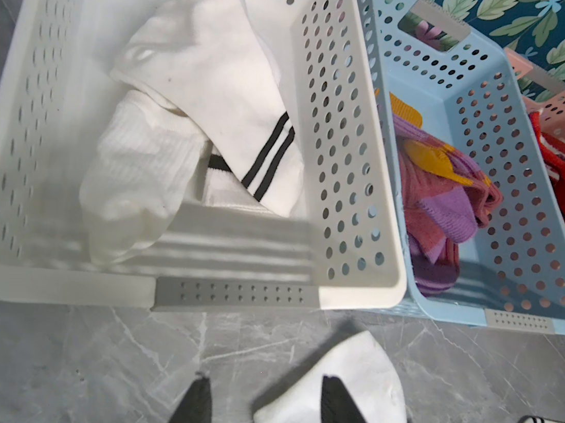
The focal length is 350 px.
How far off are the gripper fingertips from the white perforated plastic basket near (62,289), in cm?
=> 8.2
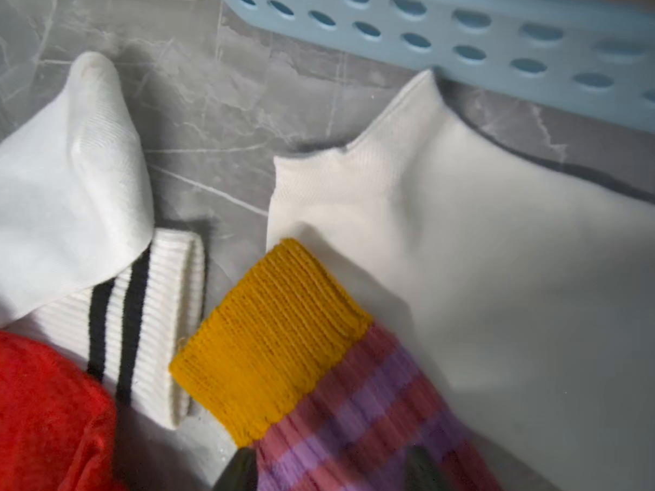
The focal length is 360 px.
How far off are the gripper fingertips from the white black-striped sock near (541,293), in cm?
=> 7.8
